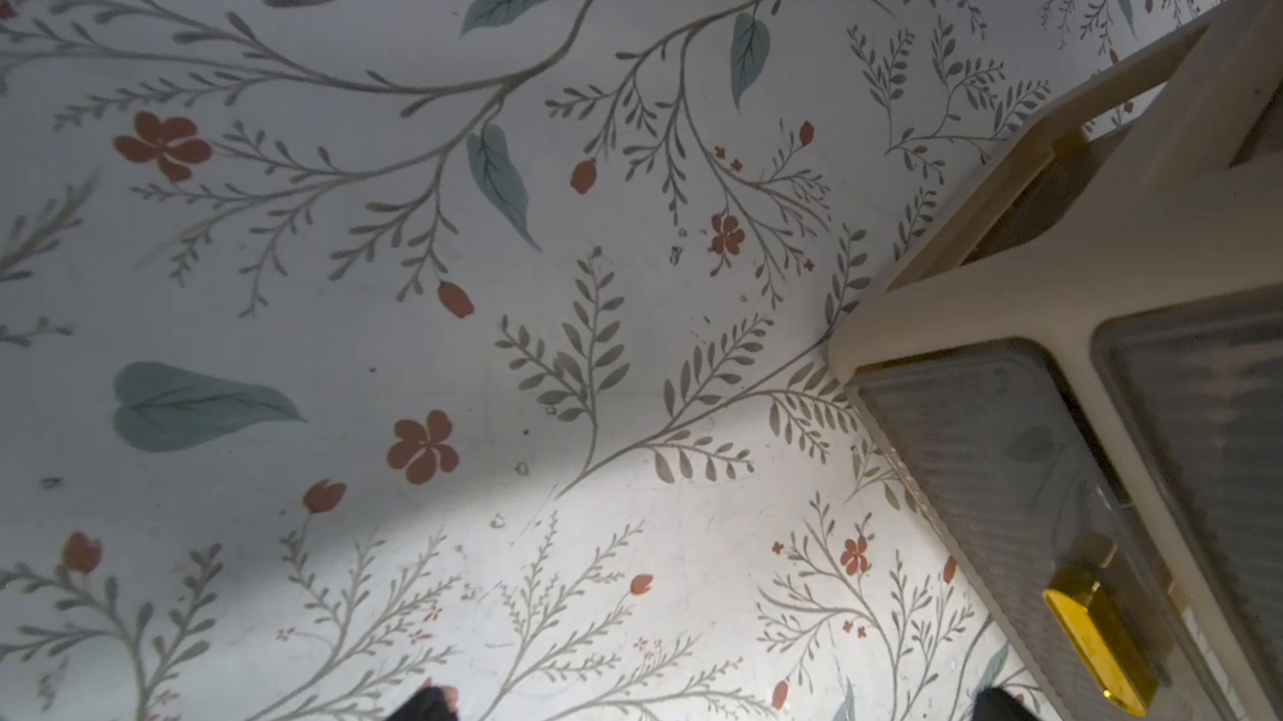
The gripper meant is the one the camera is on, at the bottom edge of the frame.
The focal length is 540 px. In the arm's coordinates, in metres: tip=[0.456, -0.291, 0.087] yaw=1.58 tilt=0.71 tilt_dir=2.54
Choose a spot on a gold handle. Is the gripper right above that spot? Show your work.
Gold handle: pixel (1081, 601)
Spot straight below the gripper: (607, 619)
Error right in the picture ≈ 0.112 m
Error up in the picture ≈ 0.006 m
Picture right, in the arm's axes = (cos(yaw), sin(yaw)) = (cos(1.58), sin(1.58)) = (-0.009, 1.000)
Picture up, in the arm's axes = (-sin(yaw), cos(yaw)) = (-1.000, -0.009)
Move = error right · picture right + error up · picture up = 0.112 · (-0.009, 1.000) + 0.006 · (-1.000, -0.009) = (-0.007, 0.112) m
Goal = tip + move = (0.456, -0.291) + (-0.007, 0.112) = (0.449, -0.179) m
Length of the move = √((-0.007)² + 0.112²) = 0.112 m
Lined up (within 0.02 m)? 0.112 ≥ 0.02, so no
